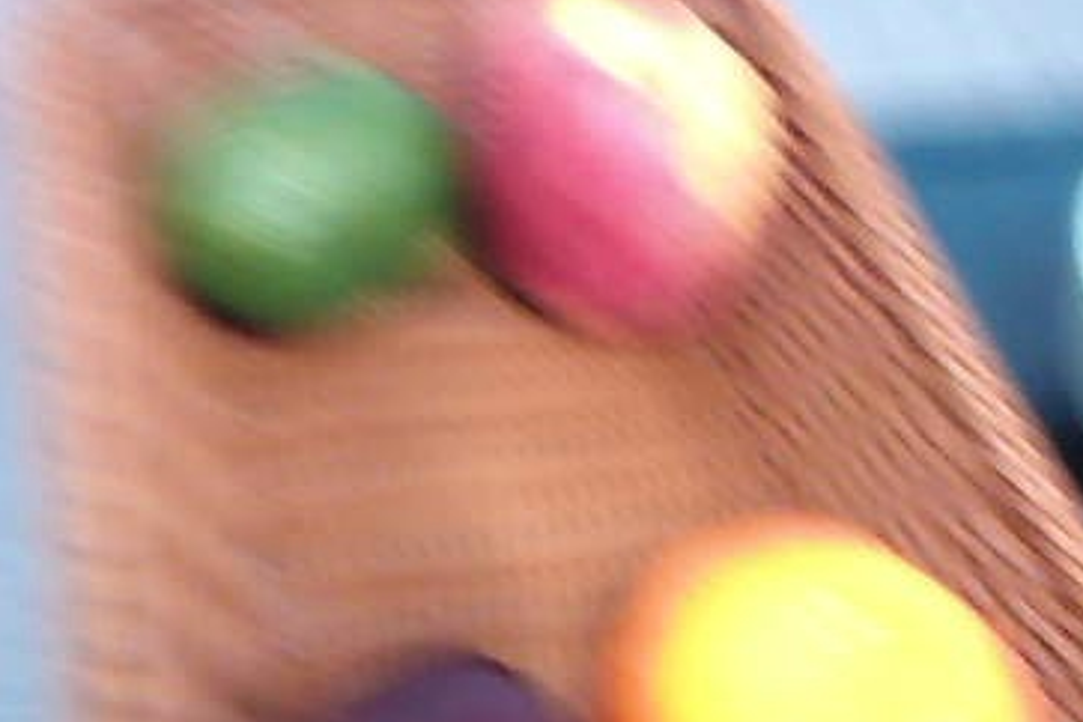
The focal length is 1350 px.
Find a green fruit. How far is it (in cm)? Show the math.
Position in the image: (302, 198)
Edges: (171, 253), (453, 137)
Size in pixels = √((453 - 171)² + (253 - 137)²) = 305 px
Real size ≈ 7.3 cm
Depth = focal length · real size / size in pixels = 1350 · 7.3 / 305 = 32.3 cm
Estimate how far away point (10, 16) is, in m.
0.432
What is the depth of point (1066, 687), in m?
0.269
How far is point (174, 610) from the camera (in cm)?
25.0
